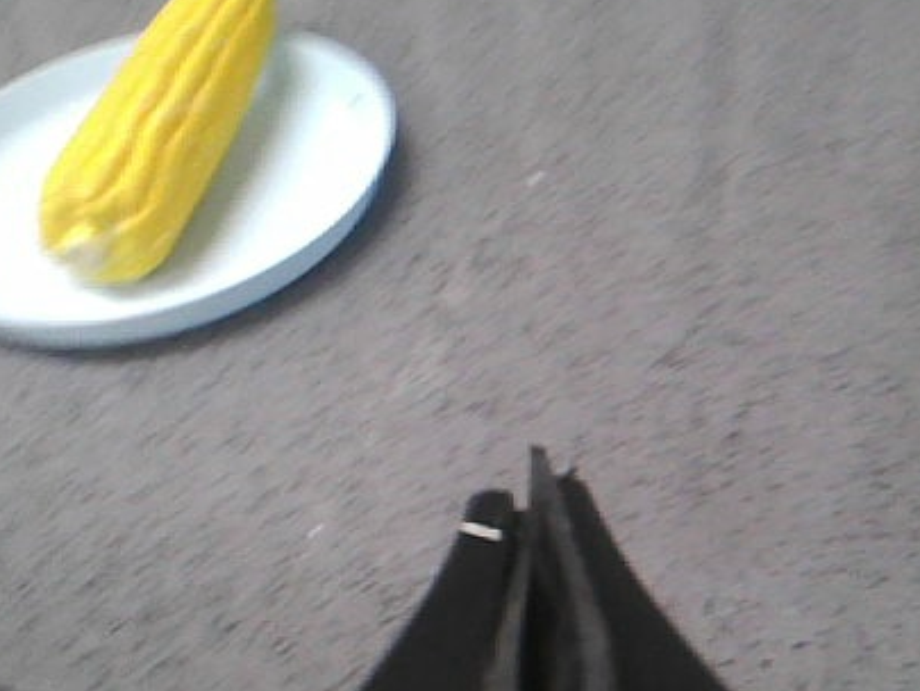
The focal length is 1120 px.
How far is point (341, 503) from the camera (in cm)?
32.3
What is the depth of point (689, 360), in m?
0.356
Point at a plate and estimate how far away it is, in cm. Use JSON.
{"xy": [296, 185], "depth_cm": 43.8}
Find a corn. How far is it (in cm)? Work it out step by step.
Pixel: (128, 180)
Edges: (114, 78), (229, 142)
Apparent span = sqrt((229 - 114)**2 + (142 - 78)**2) = 132 px
Real span ~ 4.6 cm
Depth = focal length * real span / apparent span = 1120 * 4.6 / 132 = 39.0 cm
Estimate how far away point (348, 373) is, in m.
0.362
